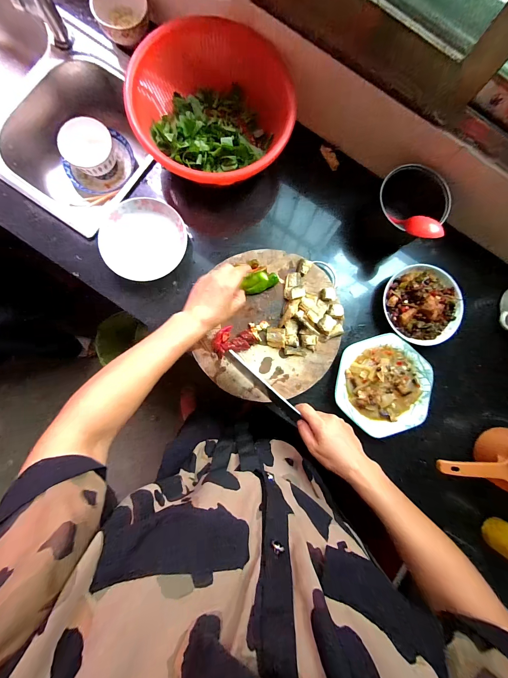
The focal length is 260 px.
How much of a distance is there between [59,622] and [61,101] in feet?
3.08

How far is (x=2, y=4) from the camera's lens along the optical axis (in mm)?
654

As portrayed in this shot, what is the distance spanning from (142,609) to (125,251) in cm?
54.5

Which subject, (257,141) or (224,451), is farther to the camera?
(257,141)

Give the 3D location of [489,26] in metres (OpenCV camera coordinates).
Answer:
(0.314, -0.415, 0.346)

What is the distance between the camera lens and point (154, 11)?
1.816 ft

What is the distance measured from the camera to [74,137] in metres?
0.65

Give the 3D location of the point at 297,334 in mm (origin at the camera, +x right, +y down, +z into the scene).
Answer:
(89, -8, 533)

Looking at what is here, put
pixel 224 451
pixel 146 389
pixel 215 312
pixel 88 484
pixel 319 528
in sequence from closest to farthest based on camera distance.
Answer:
pixel 88 484
pixel 319 528
pixel 146 389
pixel 215 312
pixel 224 451

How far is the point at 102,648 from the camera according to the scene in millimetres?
151

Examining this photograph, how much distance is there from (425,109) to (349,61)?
0.573 feet

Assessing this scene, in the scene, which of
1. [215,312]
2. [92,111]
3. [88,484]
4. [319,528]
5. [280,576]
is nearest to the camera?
[280,576]

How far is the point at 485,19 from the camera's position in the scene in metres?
0.35

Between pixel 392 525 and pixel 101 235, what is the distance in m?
0.69

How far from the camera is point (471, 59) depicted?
375mm

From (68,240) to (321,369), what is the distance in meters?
0.59

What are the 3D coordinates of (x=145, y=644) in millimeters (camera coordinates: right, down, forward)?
(-66, 187, 159)

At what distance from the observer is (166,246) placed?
54.8 centimetres

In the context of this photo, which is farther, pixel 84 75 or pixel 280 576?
pixel 84 75

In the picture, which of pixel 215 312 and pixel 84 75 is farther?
pixel 84 75

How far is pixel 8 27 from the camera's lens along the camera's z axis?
686mm

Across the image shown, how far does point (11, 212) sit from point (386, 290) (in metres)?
0.82

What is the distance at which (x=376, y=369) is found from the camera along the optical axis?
1.732 feet
